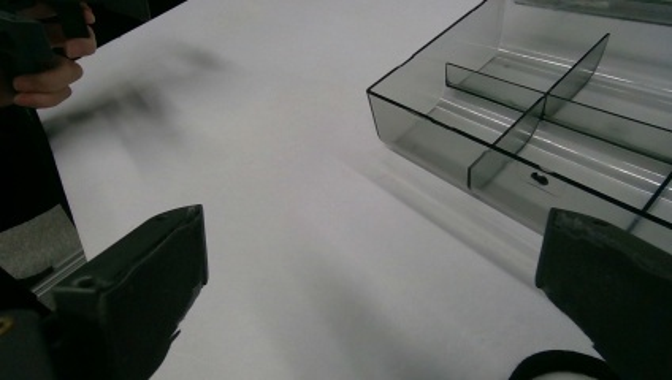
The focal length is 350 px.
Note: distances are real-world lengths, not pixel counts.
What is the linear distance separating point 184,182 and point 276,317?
0.132m

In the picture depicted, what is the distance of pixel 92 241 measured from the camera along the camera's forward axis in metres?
0.233

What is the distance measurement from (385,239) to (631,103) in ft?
0.486

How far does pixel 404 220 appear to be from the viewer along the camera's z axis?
17.5 centimetres

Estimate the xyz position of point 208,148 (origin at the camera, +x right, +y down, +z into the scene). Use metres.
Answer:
(-0.097, -0.032, 0.263)

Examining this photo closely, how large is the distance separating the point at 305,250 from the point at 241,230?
0.148 feet

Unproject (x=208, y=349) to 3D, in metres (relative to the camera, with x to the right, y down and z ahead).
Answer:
(-0.060, 0.075, 0.162)

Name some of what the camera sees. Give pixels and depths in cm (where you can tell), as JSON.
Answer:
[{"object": "box wall", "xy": [444, 133], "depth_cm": 14.8}, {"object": "ring", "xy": [563, 364]}]

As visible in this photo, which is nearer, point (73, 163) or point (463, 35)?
point (463, 35)

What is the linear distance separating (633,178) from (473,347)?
4.21 inches

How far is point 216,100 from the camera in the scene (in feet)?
1.001

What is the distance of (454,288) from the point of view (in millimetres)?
148

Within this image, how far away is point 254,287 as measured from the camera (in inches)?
6.92

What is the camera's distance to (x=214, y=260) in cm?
19.4

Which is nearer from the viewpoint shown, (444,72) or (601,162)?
(601,162)

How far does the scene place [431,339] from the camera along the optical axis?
138 millimetres

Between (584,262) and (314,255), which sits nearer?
(584,262)

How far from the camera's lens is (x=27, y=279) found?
4.042 feet
